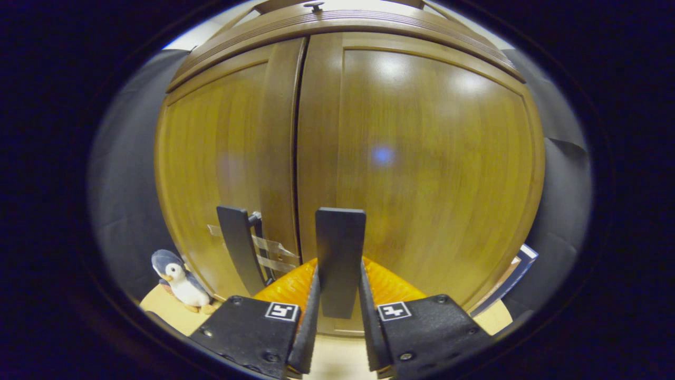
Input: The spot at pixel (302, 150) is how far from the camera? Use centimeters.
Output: 12
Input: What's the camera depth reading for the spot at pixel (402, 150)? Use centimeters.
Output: 11
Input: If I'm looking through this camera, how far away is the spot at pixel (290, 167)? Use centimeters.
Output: 13
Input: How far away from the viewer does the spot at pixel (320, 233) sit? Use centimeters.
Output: 11
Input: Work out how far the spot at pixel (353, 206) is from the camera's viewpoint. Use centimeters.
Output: 13
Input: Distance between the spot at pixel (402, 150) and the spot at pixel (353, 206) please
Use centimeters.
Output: 6
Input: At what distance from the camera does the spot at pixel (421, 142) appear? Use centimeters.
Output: 11
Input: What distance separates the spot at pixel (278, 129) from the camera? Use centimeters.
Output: 12
